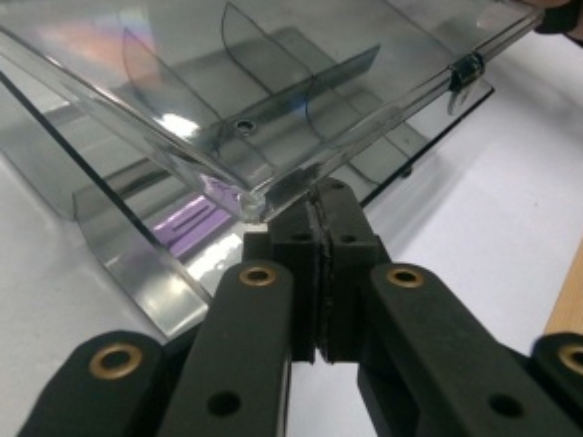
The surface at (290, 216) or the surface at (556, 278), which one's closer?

surface at (290, 216)

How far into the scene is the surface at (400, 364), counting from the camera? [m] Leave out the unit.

0.07

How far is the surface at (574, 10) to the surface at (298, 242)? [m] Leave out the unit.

0.30

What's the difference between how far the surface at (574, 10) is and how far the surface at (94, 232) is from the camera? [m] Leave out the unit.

0.15

